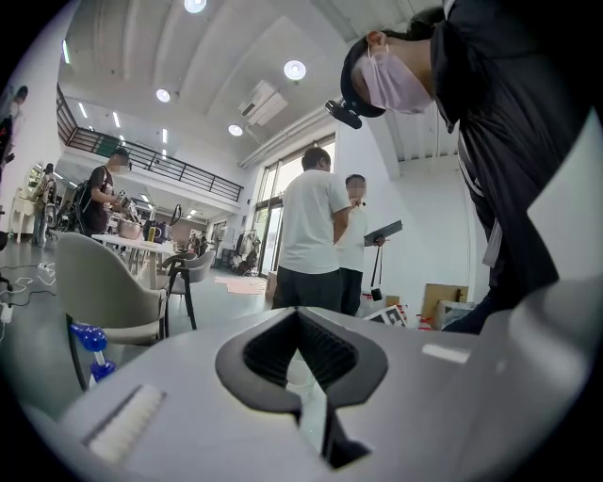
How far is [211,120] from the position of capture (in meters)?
3.893

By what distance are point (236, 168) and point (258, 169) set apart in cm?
109.3

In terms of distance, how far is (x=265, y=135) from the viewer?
4719 millimetres

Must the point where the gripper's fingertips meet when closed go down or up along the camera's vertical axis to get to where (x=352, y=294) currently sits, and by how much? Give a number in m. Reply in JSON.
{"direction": "down", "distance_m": 0.449}

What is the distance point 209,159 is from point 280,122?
309.4 centimetres

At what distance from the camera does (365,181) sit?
124.5cm

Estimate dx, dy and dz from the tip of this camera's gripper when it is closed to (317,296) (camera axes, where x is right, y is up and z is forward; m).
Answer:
(0.082, -0.258, 0.632)

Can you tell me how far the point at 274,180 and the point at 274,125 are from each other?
2031mm

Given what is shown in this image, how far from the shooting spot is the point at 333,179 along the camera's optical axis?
0.808 m

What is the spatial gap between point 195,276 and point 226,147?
6275 mm

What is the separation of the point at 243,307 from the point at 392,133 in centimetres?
331.8

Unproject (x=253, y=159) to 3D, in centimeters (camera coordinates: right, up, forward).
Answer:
(-194.3, 333.7, 531.6)

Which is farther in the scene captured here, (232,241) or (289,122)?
(232,241)

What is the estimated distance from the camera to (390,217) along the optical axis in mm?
2081

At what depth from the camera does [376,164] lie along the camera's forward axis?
2.333 meters

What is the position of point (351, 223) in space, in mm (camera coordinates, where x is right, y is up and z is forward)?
(467, 144, 1244)

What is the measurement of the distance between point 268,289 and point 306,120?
15.313 feet

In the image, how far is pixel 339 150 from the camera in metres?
2.951

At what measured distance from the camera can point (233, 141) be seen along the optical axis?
16.384ft

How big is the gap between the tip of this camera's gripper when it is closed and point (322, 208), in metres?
0.735

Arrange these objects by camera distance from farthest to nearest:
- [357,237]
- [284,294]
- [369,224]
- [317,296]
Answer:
[369,224] → [357,237] → [284,294] → [317,296]

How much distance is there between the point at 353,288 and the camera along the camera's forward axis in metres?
1.204

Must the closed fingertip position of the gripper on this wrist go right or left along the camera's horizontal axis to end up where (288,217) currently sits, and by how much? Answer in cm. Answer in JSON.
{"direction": "left", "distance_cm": 8.2}

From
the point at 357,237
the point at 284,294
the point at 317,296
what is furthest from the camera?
the point at 357,237

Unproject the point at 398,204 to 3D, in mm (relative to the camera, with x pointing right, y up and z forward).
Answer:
(1591, 566, 2020)

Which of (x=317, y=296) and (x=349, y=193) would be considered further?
(x=349, y=193)

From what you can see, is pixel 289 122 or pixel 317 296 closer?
pixel 317 296
